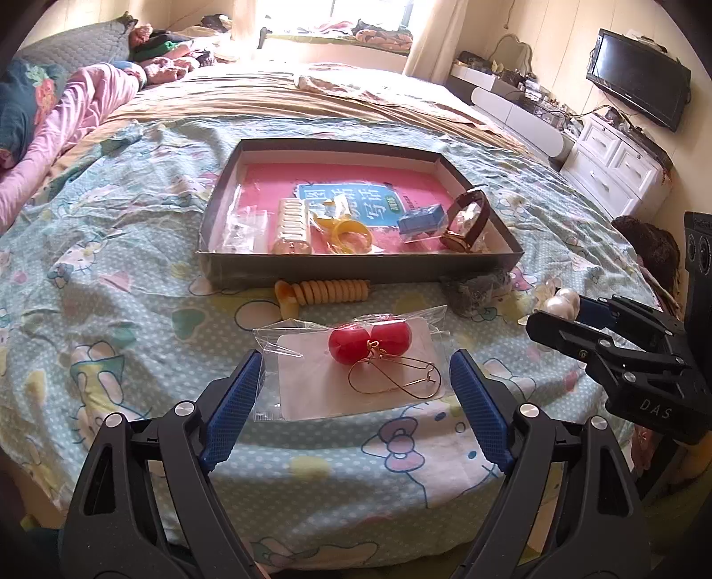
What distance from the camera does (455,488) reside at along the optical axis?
11.7 cm

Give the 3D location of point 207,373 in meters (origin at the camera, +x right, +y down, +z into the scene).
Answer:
(-0.094, 0.057, 0.149)

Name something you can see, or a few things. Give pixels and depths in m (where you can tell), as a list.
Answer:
- small blue box [420,220]: 0.246 m
- brown-strapped watch [467,218]
- cream hair clip [293,224]: 0.200 m
- patterned bedsheet [111,290]
- dark tray [356,267]: 0.206 m
- orange coil hair tie [323,291]

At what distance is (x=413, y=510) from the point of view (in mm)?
109

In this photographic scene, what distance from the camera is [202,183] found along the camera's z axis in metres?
0.284

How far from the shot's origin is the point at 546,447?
5.2 cm

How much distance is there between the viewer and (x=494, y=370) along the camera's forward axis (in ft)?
0.621

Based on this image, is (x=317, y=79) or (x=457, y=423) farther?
(x=317, y=79)

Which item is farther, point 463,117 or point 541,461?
point 463,117

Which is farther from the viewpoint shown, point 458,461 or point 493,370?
point 493,370

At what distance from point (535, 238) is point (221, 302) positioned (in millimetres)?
404

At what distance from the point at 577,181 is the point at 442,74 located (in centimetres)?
186.7

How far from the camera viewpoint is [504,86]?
1509 millimetres

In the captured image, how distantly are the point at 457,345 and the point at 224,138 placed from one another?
17.45 inches

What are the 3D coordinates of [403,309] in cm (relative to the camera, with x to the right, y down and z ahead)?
(3.9, 2.0, 21.9)

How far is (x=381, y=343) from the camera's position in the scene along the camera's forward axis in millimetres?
134

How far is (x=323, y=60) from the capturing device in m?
2.003

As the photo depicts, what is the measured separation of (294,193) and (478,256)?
0.207 m
